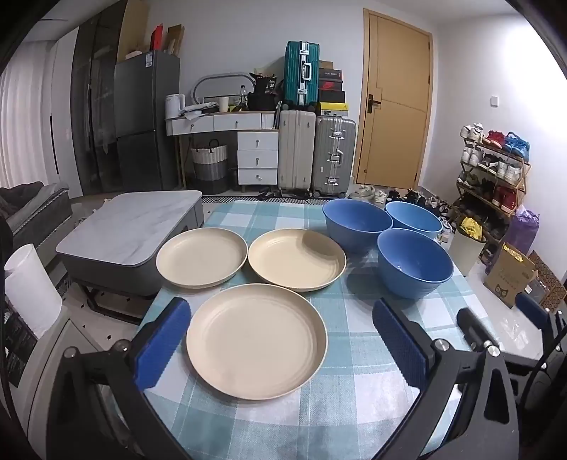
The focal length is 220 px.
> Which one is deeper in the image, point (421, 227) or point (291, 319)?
point (421, 227)
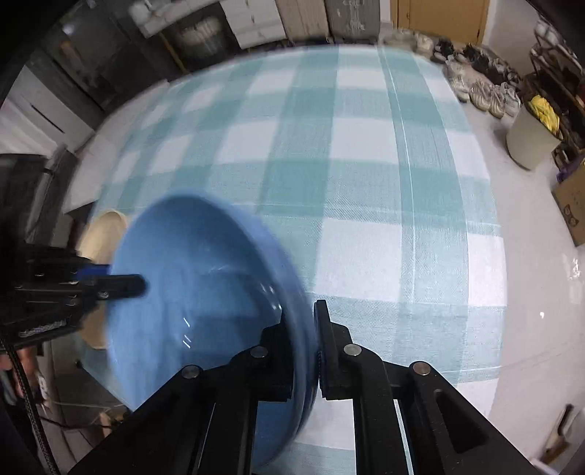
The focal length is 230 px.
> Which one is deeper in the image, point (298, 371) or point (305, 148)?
point (305, 148)
